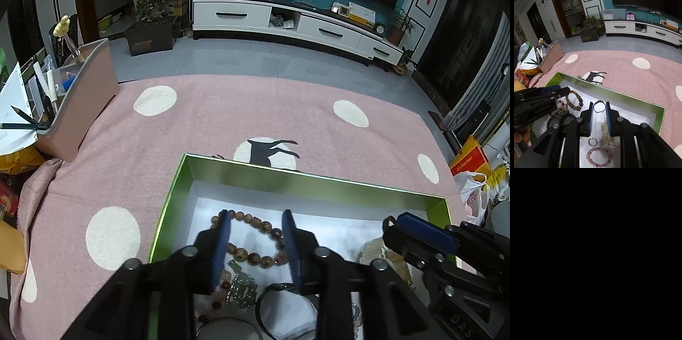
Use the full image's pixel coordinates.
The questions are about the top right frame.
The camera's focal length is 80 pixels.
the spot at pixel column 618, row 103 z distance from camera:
16.9 centimeters
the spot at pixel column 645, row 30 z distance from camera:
107.4 centimeters
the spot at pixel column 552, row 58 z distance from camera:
36.1 centimeters
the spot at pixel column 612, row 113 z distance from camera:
8.9 centimeters
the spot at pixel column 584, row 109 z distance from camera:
20.5 centimeters
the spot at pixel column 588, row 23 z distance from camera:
136.6 centimeters
